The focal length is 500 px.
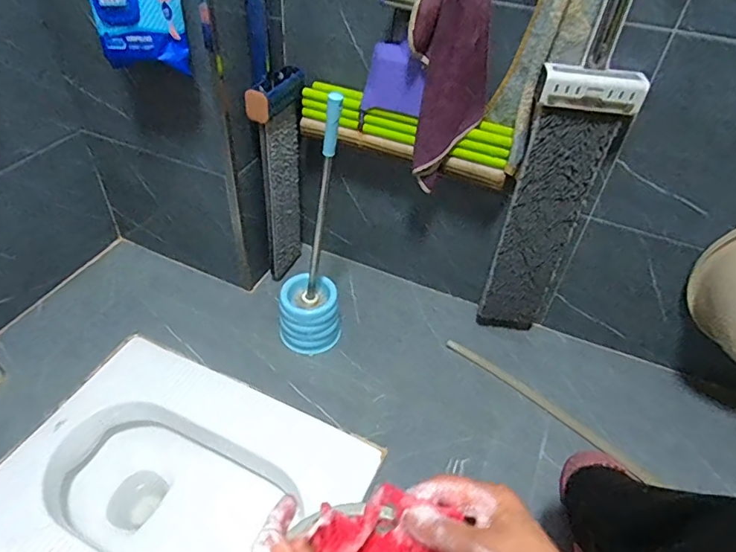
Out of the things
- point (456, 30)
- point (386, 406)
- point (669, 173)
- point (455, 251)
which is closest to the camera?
point (456, 30)

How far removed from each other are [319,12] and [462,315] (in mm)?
645

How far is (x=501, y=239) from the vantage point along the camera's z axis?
2.904ft

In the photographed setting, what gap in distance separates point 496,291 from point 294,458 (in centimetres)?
48.1

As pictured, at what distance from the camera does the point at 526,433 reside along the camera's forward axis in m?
0.884

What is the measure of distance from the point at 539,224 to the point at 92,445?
850 mm

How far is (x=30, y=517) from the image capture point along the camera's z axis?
0.727m

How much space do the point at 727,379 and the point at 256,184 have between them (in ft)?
3.102

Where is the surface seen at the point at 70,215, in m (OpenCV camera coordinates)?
(-0.633, -0.129, 1.030)

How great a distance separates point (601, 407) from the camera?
36.32 inches

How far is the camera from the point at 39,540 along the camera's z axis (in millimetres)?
712

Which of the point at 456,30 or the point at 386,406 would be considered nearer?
the point at 456,30

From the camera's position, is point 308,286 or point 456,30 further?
point 308,286

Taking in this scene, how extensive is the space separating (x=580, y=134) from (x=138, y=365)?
0.857 meters

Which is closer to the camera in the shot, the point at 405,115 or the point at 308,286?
the point at 405,115

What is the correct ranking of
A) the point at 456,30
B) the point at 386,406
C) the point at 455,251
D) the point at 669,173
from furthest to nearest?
the point at 455,251 > the point at 386,406 > the point at 669,173 > the point at 456,30

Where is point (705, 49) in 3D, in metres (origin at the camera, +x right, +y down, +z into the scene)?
(0.438, -0.294, 0.662)

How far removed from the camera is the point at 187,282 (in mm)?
1092

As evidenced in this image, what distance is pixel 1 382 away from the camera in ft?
2.900

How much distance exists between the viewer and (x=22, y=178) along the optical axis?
91.1cm

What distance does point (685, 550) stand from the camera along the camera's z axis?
38.6cm

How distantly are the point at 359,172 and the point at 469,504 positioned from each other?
0.762 m

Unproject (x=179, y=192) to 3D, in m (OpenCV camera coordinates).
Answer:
(-0.378, -0.168, 0.980)
